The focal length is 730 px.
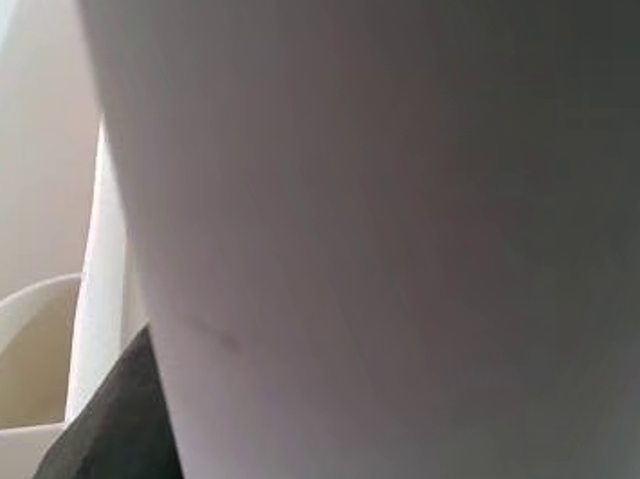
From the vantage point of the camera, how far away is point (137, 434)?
2.48 inches

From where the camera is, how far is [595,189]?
47 millimetres

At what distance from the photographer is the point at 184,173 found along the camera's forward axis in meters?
0.06

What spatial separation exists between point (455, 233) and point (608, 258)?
11 mm

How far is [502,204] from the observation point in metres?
0.05

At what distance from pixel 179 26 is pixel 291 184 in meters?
0.01

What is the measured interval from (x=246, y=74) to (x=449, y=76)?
0.045 ft

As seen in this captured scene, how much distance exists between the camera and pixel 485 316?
53 mm

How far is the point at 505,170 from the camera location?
4.8 centimetres

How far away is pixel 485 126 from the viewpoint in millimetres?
46

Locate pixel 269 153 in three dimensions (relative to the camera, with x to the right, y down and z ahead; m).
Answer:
(-0.004, -0.006, 0.051)

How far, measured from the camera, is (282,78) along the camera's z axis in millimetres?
49

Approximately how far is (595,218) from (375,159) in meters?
0.01

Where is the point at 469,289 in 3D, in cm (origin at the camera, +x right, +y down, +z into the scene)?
(1.1, 0.4, 5.2)

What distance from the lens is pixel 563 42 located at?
43 millimetres

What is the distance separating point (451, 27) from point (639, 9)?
0.01 metres

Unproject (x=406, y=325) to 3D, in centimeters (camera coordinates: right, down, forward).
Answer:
(0.6, 0.6, 5.5)
